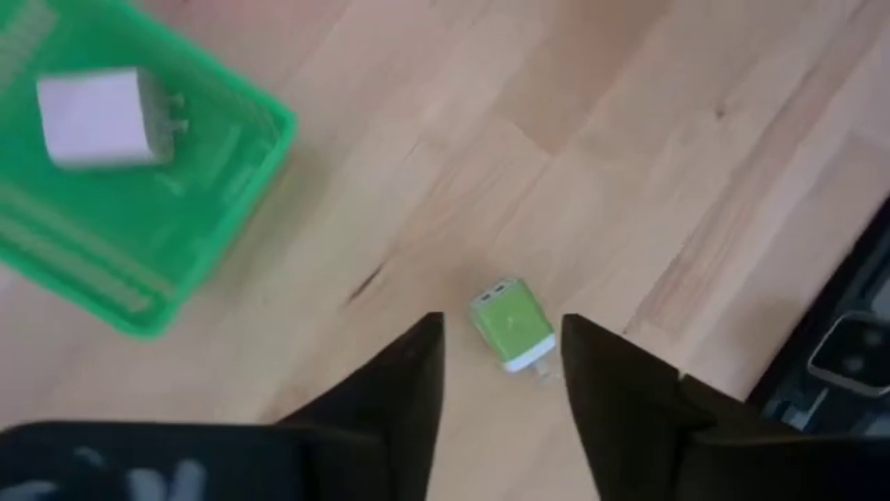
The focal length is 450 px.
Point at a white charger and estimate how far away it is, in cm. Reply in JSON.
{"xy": [100, 117], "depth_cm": 20.0}
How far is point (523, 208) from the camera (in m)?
0.260
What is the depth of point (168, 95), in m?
0.228
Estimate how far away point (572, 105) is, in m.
0.263
